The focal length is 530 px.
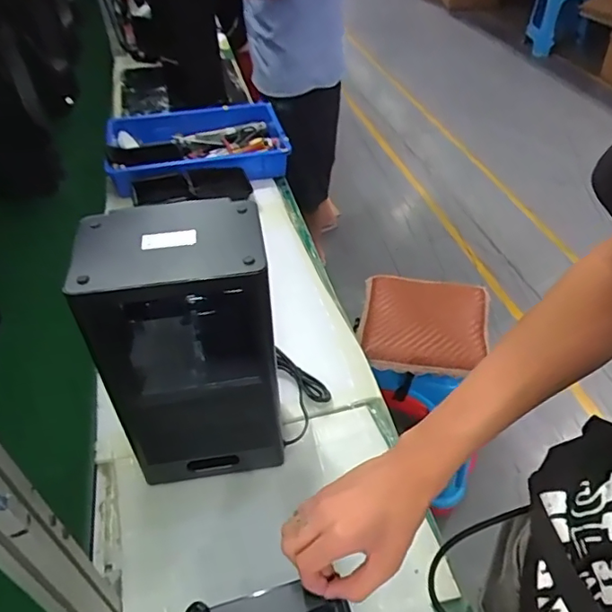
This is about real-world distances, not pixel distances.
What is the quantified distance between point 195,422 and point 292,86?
1.372 metres

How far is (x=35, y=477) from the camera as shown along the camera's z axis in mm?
1131

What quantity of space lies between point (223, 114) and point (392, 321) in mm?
749

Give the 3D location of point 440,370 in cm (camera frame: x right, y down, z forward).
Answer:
(28.4, 13.6, 112.6)

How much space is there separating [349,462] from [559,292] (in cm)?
43.1

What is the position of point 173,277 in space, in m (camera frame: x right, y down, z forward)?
(-0.125, -0.027, 0.504)

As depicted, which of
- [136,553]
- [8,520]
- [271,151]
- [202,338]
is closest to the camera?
[8,520]

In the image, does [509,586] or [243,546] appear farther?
[243,546]

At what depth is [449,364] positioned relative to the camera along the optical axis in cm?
112.7

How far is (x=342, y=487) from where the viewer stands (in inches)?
17.26

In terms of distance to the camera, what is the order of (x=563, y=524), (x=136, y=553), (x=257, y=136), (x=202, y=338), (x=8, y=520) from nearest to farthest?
(x=563, y=524) → (x=8, y=520) → (x=202, y=338) → (x=136, y=553) → (x=257, y=136)

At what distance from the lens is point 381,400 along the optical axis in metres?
0.835

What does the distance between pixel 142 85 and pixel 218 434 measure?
150.8 cm

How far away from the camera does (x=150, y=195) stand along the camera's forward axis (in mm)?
1190

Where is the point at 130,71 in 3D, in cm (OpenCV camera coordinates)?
(-61.8, -82.7, 187.5)

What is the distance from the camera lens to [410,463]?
1.410 feet

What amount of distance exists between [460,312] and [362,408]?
1.922ft

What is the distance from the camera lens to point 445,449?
1.385 ft

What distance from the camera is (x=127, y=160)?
1247 millimetres

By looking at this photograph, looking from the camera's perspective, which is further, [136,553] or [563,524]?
[136,553]

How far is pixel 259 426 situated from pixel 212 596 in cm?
20.4

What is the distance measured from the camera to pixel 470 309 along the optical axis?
1314 millimetres
